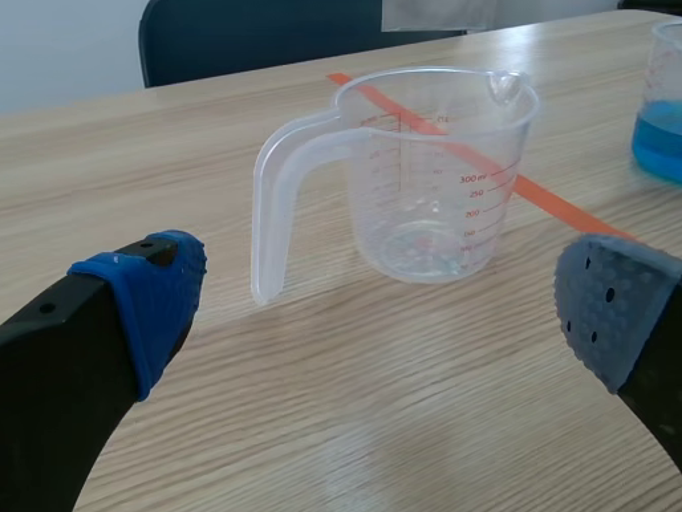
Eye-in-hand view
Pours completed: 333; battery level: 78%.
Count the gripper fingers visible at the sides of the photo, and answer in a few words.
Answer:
Two gripper fingers.
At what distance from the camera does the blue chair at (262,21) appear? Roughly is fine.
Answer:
26in.
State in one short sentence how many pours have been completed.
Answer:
333 pours have been completed.
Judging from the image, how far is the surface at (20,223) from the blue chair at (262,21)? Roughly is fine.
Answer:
Around 18in, point to point.
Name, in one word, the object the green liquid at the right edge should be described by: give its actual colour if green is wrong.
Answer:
Blue
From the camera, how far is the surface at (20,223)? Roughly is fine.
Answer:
It's 13in away.
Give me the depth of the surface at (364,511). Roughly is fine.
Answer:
It's roughly 7in from the lens.
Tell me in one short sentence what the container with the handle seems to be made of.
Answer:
It seems to be made of clear plastic.
